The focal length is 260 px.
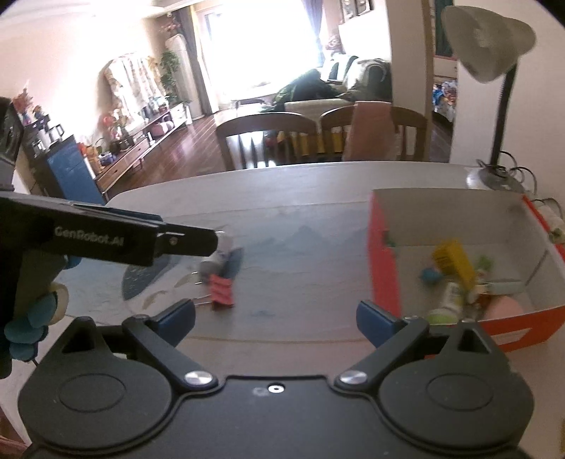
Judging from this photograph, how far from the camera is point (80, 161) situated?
183.0 cm

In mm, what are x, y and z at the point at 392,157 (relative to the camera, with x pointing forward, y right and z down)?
(968, 469, -343)

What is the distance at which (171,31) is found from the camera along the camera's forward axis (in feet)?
10.29

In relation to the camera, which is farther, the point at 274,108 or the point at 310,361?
the point at 274,108

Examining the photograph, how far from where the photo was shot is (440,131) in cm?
252.4

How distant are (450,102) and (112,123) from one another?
4071 millimetres

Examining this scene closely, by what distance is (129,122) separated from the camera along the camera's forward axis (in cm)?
273.6

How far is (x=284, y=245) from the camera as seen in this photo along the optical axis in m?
0.43

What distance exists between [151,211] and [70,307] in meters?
0.30

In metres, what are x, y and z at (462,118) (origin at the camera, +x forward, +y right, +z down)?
(0.787, 0.745, -0.496)

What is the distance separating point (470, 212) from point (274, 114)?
82.6cm

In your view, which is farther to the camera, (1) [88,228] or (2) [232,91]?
(2) [232,91]

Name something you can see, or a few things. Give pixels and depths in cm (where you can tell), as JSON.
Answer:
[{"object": "red binder clip", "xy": [222, 291], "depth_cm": 35.4}, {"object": "red box", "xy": [383, 268]}]

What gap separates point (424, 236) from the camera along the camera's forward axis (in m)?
0.36

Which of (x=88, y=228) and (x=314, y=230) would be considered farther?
(x=314, y=230)

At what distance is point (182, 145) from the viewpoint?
3344 mm

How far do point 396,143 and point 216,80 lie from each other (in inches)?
167.43

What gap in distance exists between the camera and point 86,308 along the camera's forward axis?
37.9cm
